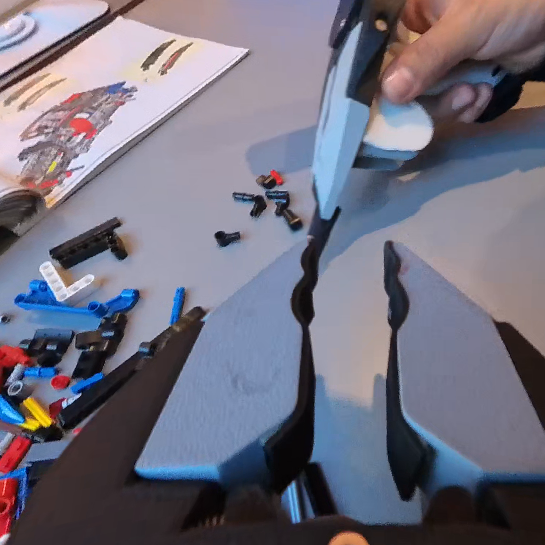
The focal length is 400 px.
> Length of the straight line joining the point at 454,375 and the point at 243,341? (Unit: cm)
4.5
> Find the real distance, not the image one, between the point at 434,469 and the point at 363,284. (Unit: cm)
17.1
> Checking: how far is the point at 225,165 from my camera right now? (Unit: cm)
32.6
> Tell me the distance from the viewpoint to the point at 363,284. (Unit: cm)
23.0
